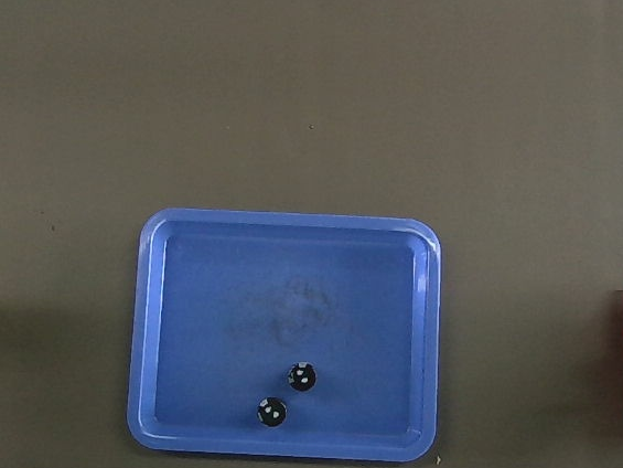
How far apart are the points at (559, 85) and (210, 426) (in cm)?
56.3
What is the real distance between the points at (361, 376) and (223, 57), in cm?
40.5
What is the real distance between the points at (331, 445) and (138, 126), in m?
0.428
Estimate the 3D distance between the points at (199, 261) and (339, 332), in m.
0.178
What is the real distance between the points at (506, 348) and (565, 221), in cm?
16.3
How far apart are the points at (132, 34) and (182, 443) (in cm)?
47.7
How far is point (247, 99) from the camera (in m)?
0.884
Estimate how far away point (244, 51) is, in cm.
88.8
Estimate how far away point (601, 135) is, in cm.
87.8
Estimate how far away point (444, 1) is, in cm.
89.1
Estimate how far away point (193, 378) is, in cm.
84.4
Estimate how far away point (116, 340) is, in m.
0.849
